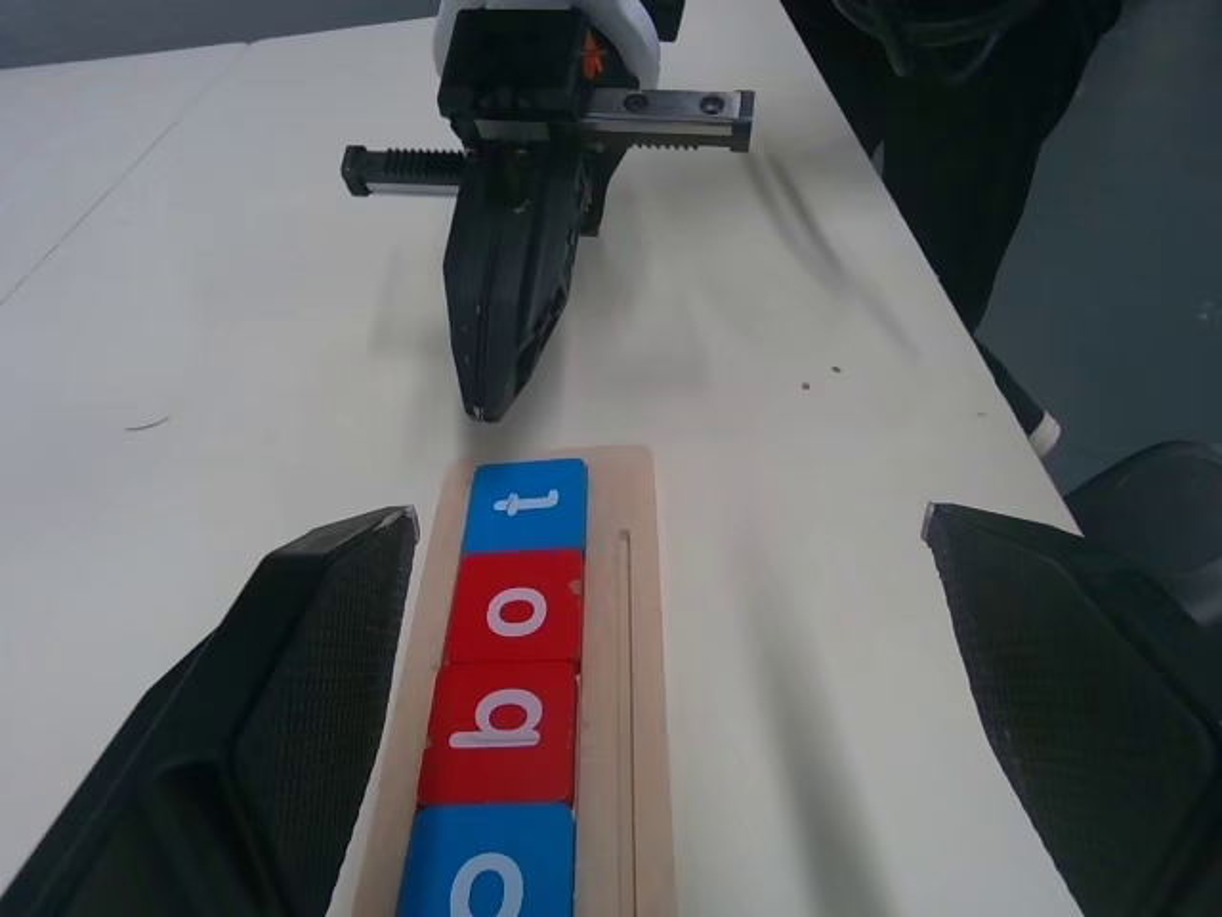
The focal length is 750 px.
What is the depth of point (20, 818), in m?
0.171
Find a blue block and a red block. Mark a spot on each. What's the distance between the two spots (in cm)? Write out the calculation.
Blue block: at (478, 858), depth ≈ 14.3 cm
Red block: at (503, 725), depth ≈ 16.0 cm
Difference across the image ≈ 2.0 cm
Depth difference = 16.0 − 14.3 = 1.7 cm
Total distance = √(difference across the image² + depth difference²) = √(2.0² + 1.7²) = 2.6 cm
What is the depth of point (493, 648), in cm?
17.3
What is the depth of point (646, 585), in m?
0.190
